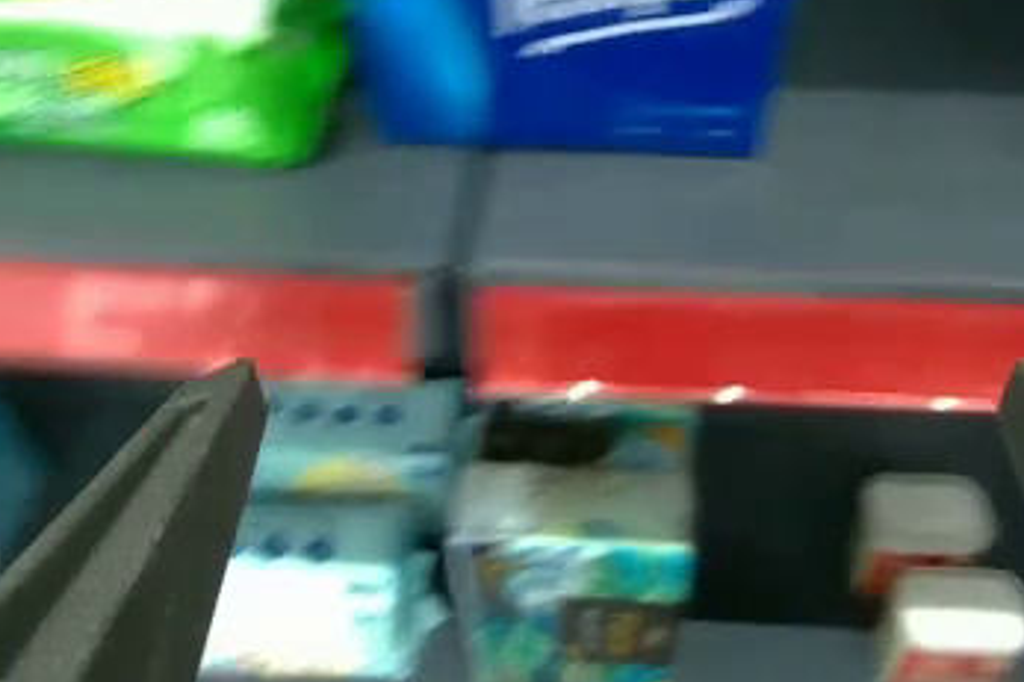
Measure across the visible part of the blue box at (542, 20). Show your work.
Actual size ≈ 15.8 cm
Edges: (355, 20), (786, 20)
Size in the image = 786 - 355 = 431 px
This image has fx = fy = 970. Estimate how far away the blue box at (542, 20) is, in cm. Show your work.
Depth = focal length · actual size / size in the image = 970 · 15.8 / 431 = 35.6 cm
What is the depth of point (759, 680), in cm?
66.9
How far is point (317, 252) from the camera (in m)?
0.350
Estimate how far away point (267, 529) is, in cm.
63.6
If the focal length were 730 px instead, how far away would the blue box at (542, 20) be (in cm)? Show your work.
Depth = focal length · actual size / size in the image = 730 · 15.8 / 431 = 26.8 cm
